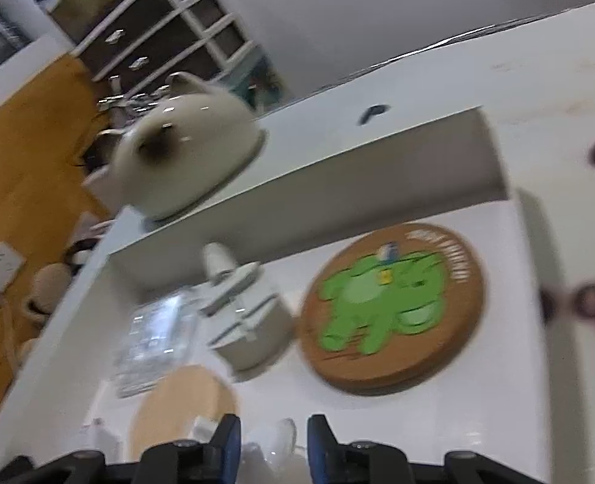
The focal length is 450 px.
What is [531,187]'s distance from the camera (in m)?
0.230

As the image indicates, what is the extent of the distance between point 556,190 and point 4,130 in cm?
130.3

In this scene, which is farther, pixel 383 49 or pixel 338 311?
pixel 383 49

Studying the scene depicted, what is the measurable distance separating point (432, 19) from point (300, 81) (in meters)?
0.397

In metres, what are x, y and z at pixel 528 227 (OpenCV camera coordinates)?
(0.117, -0.011, 0.212)

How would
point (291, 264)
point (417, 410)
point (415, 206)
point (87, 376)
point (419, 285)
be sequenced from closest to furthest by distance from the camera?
point (417, 410), point (419, 285), point (415, 206), point (291, 264), point (87, 376)

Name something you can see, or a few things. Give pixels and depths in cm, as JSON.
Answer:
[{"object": "coaster", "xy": [391, 310], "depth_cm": 20.6}]

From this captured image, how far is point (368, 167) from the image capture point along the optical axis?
25.7 cm

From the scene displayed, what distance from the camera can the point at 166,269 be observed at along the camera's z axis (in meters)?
0.361

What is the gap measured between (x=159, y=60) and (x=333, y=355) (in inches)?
38.53

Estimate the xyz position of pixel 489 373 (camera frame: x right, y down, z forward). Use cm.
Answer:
(7.7, 5.0, 16.4)

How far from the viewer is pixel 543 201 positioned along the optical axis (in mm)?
216

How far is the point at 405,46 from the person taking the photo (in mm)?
1022

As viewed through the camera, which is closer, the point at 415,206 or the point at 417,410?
the point at 417,410

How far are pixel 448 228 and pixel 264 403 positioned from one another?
13.4 centimetres

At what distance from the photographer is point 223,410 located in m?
0.212

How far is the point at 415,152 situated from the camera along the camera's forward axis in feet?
0.791

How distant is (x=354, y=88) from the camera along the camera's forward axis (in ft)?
1.535
